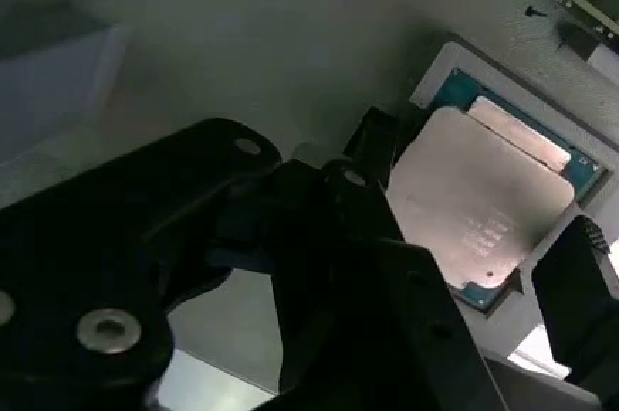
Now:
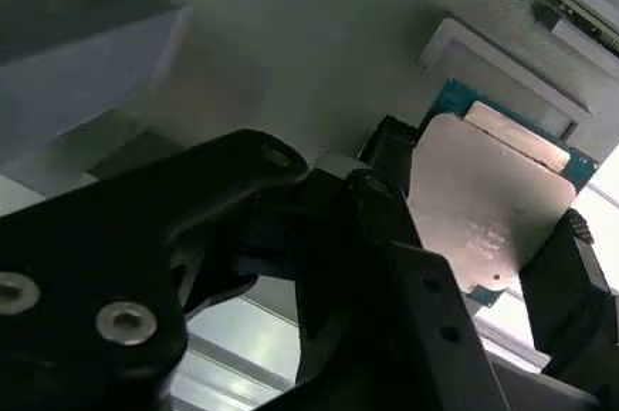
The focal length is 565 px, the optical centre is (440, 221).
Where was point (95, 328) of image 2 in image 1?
on the gripper
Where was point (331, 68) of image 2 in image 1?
[305, 101]
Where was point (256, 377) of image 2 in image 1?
out of view
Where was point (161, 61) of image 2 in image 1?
[92, 92]
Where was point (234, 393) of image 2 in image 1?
out of view
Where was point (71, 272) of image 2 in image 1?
on the gripper
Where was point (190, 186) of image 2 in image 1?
on the gripper
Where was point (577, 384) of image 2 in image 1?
on the gripper
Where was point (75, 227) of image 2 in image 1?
on the gripper
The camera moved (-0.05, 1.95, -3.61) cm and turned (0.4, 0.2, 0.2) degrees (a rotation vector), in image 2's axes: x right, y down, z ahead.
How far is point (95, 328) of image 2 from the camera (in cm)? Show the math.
Match in image 1: it moves with the camera, so can't triangulate
Depth by eye: about 6.2 cm
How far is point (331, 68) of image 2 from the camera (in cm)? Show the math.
Match in image 1: (305, 101)
Lens distortion: small
Without the rotation = (305, 101) rotated by (-0.4, -0.2, -0.2) degrees = (303, 105)
Parallax in y = 105 - 68 = 37 px
Pixels from centre = 105 - 221 = -116 px
Depth = (focal length * move down - pixels from centre * move ahead) / parallax = (565 * 1.95 - (-116) * (-3.61)) / 37 = (1101.75 - 418.76) / 37 = 682.99 / 37 = 18.5 cm
